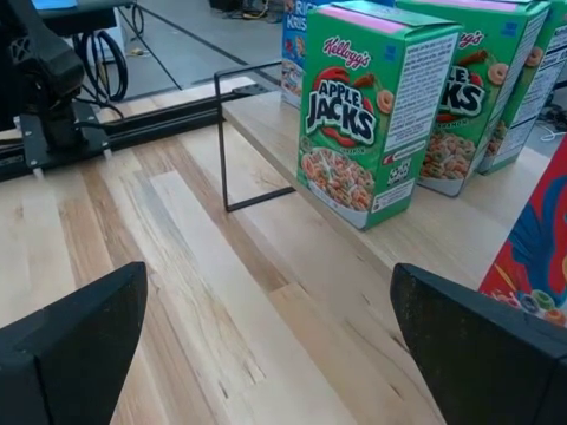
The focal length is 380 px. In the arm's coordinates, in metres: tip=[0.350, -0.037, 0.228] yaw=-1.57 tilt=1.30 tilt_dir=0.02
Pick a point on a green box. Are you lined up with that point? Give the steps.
Green box: at (558, 48)
Spot straight below the gripper: below the image
Gap right in the image ≈ 0.195 m
Gap up in the image ≈ 0.181 m
Image right, in the arm's axes = (cos(yaw), sin(yaw)) = (cos(-1.57), sin(-1.57)) = (0.001, -1.000)
Image up, in the arm's axes = (-sin(yaw), cos(yaw)) = (1.000, 0.001)
Move = gap right × image right + gap up × image up = 0.195 × (0.001, -1.000) + 0.181 × (1.000, 0.001) = (0.181, -0.195) m
Target = tip + move = (0.350, -0.037) + (0.181, -0.195) = (0.531, -0.232) m
Distance to move = √(0.181² + (-0.195)²) = 0.266 m
Lined up (within 0.02 m)? 0.266 ≥ 0.02, so no
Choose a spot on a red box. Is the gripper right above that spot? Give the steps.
Red box: at (547, 276)
Spot straight below the gripper: below the image
Gap right in the image ≈ 0.121 m
Gap up in the image ≈ 0.040 m
Image right, in the arm's axes = (cos(yaw), sin(yaw)) = (cos(-1.57), sin(-1.57)) = (0.001, -1.000)
Image up, in the arm's axes = (-sin(yaw), cos(yaw)) = (1.000, 0.001)
Move = gap right × image right + gap up × image up = 0.121 × (0.001, -1.000) + 0.040 × (1.000, 0.001) = (0.040, -0.121) m
Target = tip + move = (0.350, -0.037) + (0.040, -0.121) = (0.390, -0.158) m
Distance to move = √(0.040² + (-0.121)²) = 0.127 m
Lined up (within 0.02 m)? 0.127 ≥ 0.02, so no
